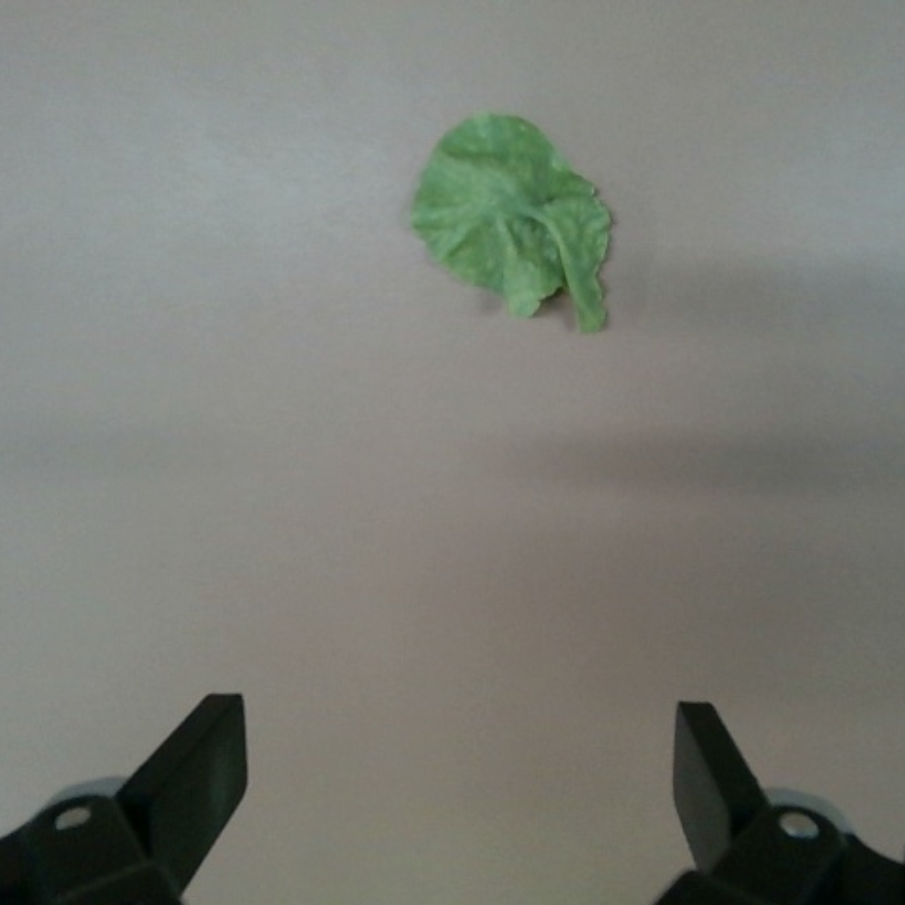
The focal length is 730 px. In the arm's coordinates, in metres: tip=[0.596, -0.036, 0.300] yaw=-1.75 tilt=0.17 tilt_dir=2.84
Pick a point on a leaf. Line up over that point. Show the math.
Leaf: pixel (515, 225)
Going straight down, the gripper lands at: (500, 433)
Error right in the picture ≈ 0.012 m
Error up in the picture ≈ 0.125 m
Picture right, in the arm's axes = (cos(yaw), sin(yaw)) = (cos(-1.75), sin(-1.75)) = (-0.178, -0.984)
Picture up, in the arm's axes = (-sin(yaw), cos(yaw)) = (0.984, -0.178)
Move = error right × picture right + error up × picture up = 0.012 × (-0.178, -0.984) + 0.125 × (0.984, -0.178) = (0.121, -0.034) m
Goal = tip + move = (0.596, -0.036) + (0.121, -0.034) = (0.717, -0.070) m
Distance to move = √(0.121² + (-0.034)²) = 0.126 m
Lined up before the move (within 0.02 m)? 0.126 ≥ 0.02, so no
